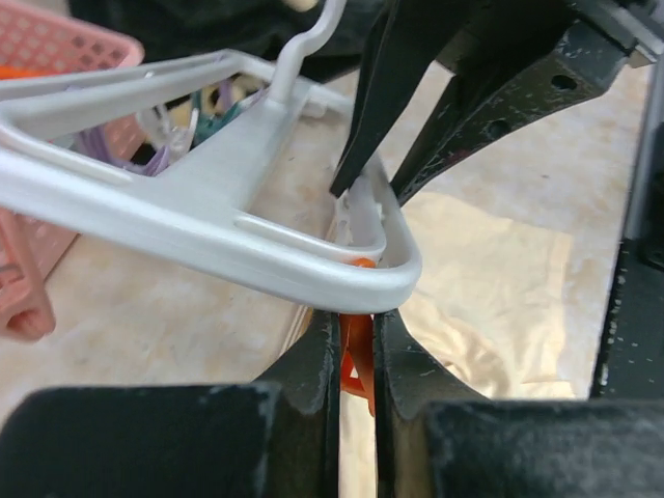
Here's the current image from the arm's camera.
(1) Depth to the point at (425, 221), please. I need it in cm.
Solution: 38.4 cm
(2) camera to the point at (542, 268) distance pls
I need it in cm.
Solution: 37.6 cm
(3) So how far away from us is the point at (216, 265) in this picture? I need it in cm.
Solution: 10.5 cm
